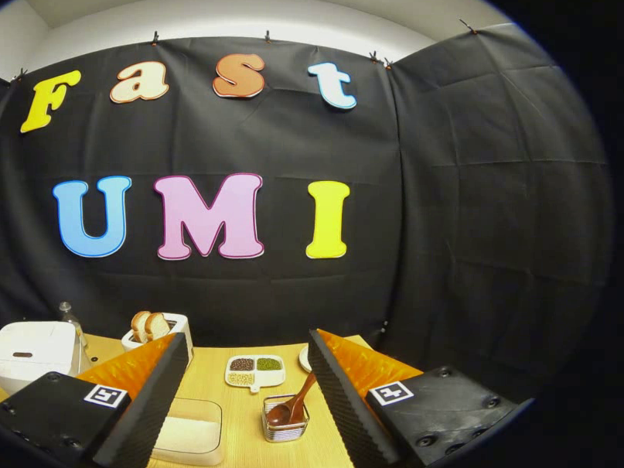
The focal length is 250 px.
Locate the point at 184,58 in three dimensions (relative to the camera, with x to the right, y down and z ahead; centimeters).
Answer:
(-44.9, -81.2, 65.4)

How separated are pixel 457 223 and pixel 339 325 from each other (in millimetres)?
635

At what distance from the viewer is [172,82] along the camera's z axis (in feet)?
2.12

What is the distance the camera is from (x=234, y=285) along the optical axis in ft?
2.57

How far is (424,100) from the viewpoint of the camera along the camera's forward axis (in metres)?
0.88

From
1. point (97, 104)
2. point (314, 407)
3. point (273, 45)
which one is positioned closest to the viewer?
point (314, 407)

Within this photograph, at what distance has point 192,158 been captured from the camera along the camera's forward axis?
70.8 cm

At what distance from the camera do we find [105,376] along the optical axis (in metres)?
0.06

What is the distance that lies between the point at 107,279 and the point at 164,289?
0.698 feet

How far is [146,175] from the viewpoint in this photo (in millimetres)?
652

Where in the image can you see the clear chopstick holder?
(284, 423)

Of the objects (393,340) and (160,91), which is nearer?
(160,91)

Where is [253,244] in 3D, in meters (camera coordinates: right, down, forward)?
(-0.193, 0.042, 0.801)

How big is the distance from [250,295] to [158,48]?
47.75 inches

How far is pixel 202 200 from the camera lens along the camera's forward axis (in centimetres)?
73.1

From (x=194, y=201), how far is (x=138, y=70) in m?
0.68

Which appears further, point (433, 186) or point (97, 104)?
point (433, 186)

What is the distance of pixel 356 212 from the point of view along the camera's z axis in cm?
94.1
